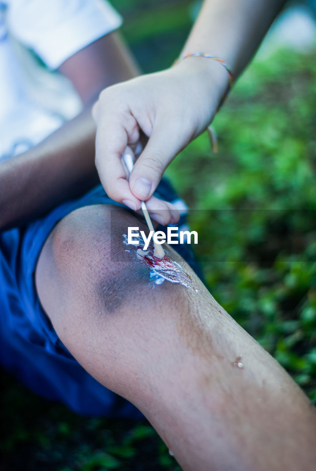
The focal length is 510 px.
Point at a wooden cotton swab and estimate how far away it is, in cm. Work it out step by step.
Location: (143, 208)
Edge pixels: (125, 151), (160, 258)
Apparent size = sqrt((160 - 125)**2 + (258 - 151)**2) = 113 px
Physical size ~ 7.0 cm
Distance = focal length * physical size / apparent size = 510 * 7.0 / 113 = 31.6 cm
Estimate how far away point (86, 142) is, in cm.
39.5
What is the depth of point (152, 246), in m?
0.326
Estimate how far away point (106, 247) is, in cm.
30.8
